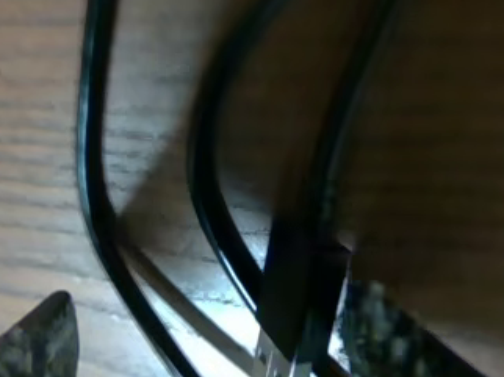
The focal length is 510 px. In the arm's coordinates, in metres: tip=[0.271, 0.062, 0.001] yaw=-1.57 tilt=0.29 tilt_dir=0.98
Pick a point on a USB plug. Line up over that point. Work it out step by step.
USB plug: pixel (293, 326)
Where the gripper would land: (209, 313)
Error right in the image ≈ 0.017 m
Error up in the image ≈ 0.006 m, ignoring height (the point only appears below the landing spot because of the viewpoint)
Image right, in the arm's axes = (cos(yaw), sin(yaw)) = (cos(-1.57), sin(-1.57)) = (0.001, -1.000)
Image up, in the arm's axes = (-sin(yaw), cos(yaw)) = (1.000, 0.001)
Move = error right × image right + error up × image up = 0.017 × (0.001, -1.000) + 0.006 × (1.000, 0.001) = (0.006, -0.017) m
New position = tip + move = (0.271, 0.062) + (0.006, -0.017) = (0.277, 0.045) m
Length of the move = √(0.006² + (-0.017)²) = 0.018 m
Lined up before the move (within 0.02 m)? 0.018 < 0.02, so yes
